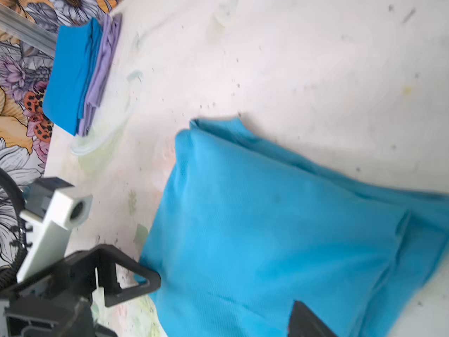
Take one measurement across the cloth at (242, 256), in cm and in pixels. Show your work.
Real size ≈ 21.1 cm
Opposite edges: (153, 225), (400, 312)
Size in the image = √((400 - 153)² + (312 - 225)²) = 262 px
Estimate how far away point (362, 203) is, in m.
0.139
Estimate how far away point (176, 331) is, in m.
0.212
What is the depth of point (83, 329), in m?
0.082
